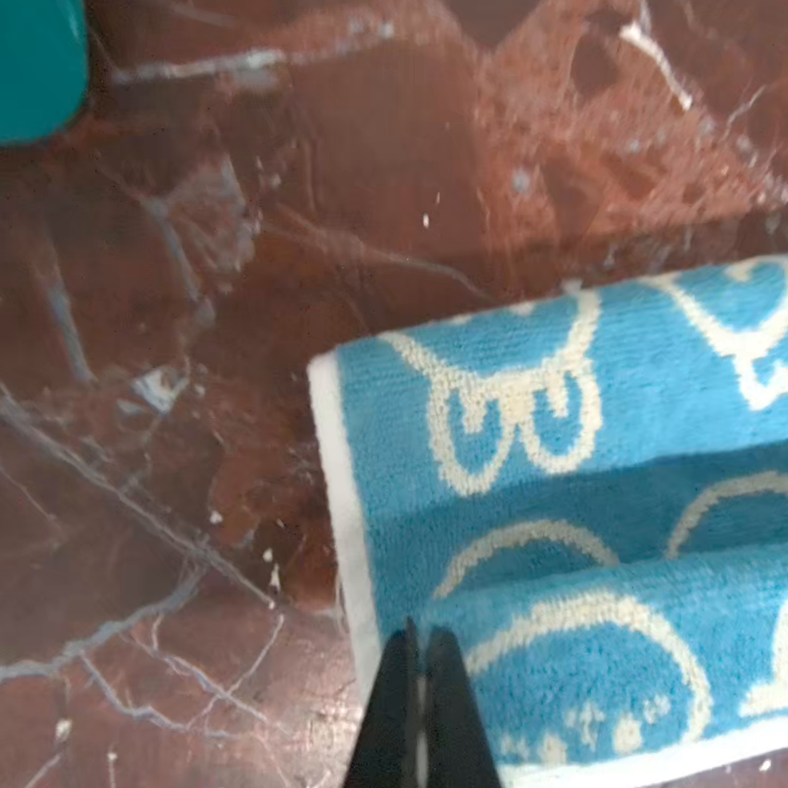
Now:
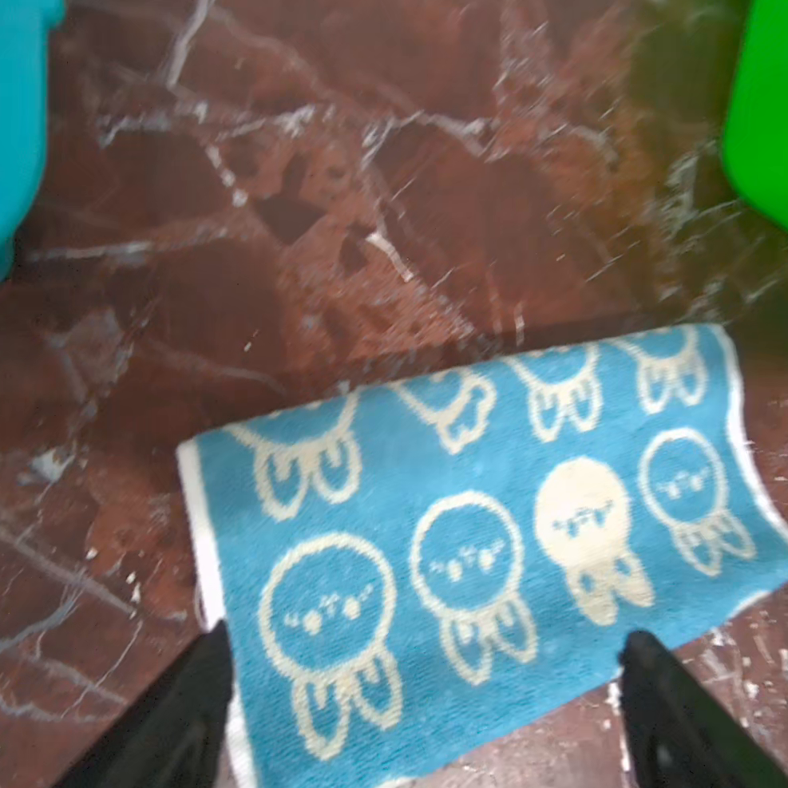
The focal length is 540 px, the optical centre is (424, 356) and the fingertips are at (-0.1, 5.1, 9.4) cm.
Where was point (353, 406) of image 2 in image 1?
[593, 316]
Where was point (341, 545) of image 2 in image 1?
[554, 539]
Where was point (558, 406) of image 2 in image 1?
out of view
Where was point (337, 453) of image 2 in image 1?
[563, 395]
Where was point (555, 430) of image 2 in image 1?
out of view
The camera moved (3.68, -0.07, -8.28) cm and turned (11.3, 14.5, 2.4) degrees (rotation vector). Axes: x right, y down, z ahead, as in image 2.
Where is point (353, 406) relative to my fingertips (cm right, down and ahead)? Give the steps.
Same point in image 1: (593, 316)
Lens distortion: small
Corrected for the turn = (593, 316) rotated by (-11.3, -14.5, -2.4) degrees = (452, 419)
Shift in x = 452 − 353 = 99 px
Pixels from centre = 452 − 424 = 28 px
Depth = (focal length × move right − pixels from centre × move ahead) ÷ shift = (540 × 3.68 − 28 × (-8.28)) ÷ 99 = (1987.2 − (-231.84)) ÷ 99 = 2219.04 ÷ 99 = 22.4 cm
Right of the camera = (x − centre x) × depth ÷ focal length = (353 − 424) × 22.4 ÷ 540 = -2.9 cm
Down from the camera = (y − centre y) × depth ÷ focal length = (406 − 356) × 22.4 ÷ 540 = 2.1 cm
Offset = (right, down, depth) − fingertips = (-2.9, 2.1, 22.4) − (-0.1, 5.1, 9.4) = (-2.8, -3.0, 13.0) cm
Between the fingers? no
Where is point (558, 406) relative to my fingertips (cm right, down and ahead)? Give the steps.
Same point in image 1: out of view, so can't triangulate
Estimated depth ≈ 24.7 cm
Right of the camera = (x − centre x) × depth ÷ focal length = (558 − 424) × 24.7 ÷ 540 = 6.1 cm
Down from the camera = (y − centre y) × depth ÷ focal length = (406 − 356) × 24.7 ÷ 540 = 2.3 cm
Offset = (right, down, depth) − fingertips = (6.1, 2.3, 24.7) − (-0.1, 5.1, 9.4) = (6.2, -2.8, 15.3) cm
Between the fingers? no
